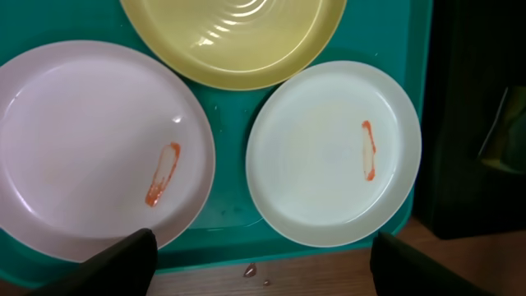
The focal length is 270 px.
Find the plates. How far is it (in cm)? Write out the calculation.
Pixel: (334, 152)
Edge pixels: (333, 62), (333, 246)
Size in the image = 246 - 62 = 184 px
Real size ≈ 18.8 cm
Depth = focal length · real size / size in the image = 270 · 18.8 / 184 = 27.6 cm
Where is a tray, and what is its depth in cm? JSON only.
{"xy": [386, 33], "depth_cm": 27.1}
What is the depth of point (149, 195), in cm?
24.8
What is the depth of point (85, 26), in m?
0.216
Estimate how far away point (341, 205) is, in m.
0.293
